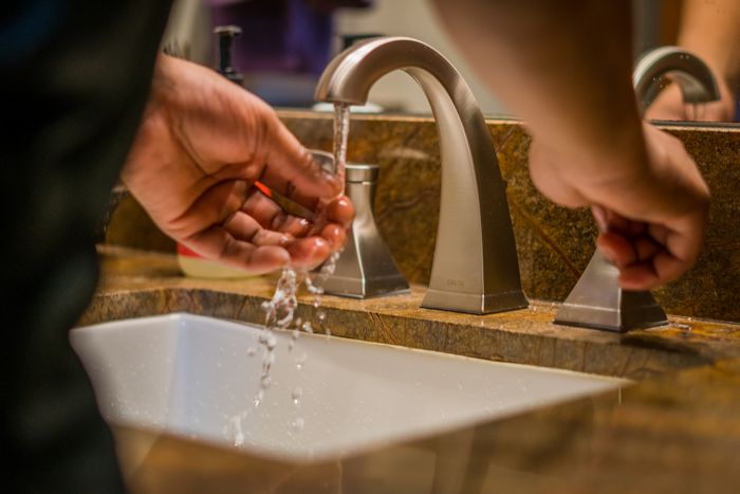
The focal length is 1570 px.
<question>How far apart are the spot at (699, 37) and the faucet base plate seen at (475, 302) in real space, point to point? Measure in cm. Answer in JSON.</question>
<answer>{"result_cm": 19.5}</answer>
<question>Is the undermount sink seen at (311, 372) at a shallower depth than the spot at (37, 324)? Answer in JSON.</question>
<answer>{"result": false}</answer>
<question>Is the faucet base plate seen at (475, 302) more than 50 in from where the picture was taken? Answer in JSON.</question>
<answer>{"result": false}</answer>
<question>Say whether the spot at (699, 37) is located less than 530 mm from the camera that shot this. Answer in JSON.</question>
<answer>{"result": false}</answer>
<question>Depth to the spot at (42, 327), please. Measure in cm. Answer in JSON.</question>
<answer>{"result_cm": 50.5}</answer>
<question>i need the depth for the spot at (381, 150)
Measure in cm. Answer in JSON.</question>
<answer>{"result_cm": 97.5}</answer>
